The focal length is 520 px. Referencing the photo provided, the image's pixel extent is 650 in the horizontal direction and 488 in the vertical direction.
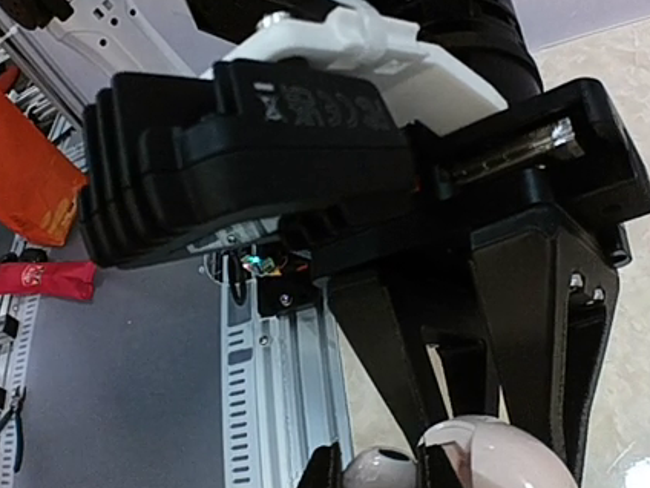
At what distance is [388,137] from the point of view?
3.43 inches

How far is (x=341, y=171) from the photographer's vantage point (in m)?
0.077

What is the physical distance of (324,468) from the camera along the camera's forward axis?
3.39 inches

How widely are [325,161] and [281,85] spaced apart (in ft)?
0.042

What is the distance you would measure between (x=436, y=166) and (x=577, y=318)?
0.190 feet

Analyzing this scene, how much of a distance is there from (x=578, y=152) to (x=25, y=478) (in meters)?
0.696

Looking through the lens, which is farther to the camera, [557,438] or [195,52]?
[195,52]

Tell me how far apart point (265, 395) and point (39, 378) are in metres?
0.359

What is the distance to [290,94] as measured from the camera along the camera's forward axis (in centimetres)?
7.2

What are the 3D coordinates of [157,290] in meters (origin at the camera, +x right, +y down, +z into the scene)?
(-0.205, 0.059, 0.619)

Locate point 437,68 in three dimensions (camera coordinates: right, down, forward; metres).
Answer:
(0.023, -0.036, 0.102)

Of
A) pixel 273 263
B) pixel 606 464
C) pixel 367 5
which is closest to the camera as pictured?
pixel 367 5

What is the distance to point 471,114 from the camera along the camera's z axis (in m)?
0.118

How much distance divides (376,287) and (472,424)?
0.042 meters

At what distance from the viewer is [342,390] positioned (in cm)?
46.4

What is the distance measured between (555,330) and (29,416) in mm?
695

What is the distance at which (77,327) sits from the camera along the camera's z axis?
25.31 inches

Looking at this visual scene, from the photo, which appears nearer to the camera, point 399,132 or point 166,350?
point 399,132

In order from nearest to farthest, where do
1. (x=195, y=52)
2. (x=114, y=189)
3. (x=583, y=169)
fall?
(x=114, y=189), (x=583, y=169), (x=195, y=52)

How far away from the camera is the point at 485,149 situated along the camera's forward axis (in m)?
0.120

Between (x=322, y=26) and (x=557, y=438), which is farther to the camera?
(x=557, y=438)

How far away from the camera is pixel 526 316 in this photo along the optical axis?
0.105 m

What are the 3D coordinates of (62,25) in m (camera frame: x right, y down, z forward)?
(-0.200, -0.157, 0.333)
